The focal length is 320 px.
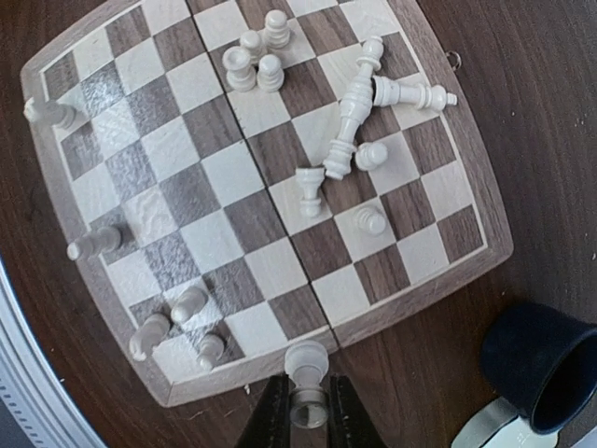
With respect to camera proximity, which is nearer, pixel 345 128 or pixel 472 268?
pixel 345 128

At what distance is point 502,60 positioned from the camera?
0.203 meters

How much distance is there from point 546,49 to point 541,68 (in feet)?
0.083

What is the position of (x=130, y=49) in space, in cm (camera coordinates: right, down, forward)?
(-11.2, -11.2, 16.3)

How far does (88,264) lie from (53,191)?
5.7 cm

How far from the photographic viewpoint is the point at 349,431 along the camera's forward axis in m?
0.062

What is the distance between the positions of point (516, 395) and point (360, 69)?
241 millimetres

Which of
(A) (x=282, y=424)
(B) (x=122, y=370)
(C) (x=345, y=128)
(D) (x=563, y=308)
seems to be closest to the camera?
(A) (x=282, y=424)

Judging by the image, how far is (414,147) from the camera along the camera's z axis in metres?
0.182

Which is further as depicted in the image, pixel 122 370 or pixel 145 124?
pixel 122 370

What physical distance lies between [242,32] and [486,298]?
0.264 metres

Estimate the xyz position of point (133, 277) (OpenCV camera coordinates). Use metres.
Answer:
(-0.108, 0.036, 0.181)

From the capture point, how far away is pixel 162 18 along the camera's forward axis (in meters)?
0.162

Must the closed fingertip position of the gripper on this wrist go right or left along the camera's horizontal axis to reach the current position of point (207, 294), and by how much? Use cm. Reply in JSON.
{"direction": "left", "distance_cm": 6.0}

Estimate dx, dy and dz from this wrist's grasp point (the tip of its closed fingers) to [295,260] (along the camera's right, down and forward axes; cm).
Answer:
(-0.6, -3.2, 9.2)

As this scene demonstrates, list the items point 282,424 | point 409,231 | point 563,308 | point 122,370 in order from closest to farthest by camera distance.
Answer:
1. point 282,424
2. point 409,231
3. point 122,370
4. point 563,308

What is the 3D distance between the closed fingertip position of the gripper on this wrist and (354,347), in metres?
0.140

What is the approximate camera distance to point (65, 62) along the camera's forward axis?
160 millimetres

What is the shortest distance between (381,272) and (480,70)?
0.579 ft

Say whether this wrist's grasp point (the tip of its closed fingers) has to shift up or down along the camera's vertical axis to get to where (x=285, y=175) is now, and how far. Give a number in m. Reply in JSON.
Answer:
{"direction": "up", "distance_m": 0.080}

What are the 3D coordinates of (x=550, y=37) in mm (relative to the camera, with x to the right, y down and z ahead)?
(238, -177, 203)

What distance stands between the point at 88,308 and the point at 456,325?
0.296 metres

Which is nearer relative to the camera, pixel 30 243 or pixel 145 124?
pixel 145 124

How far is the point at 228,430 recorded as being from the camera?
22.5 centimetres

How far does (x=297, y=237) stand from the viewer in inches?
7.20

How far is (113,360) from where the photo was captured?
212 millimetres

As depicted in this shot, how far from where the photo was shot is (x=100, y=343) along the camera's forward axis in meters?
0.210
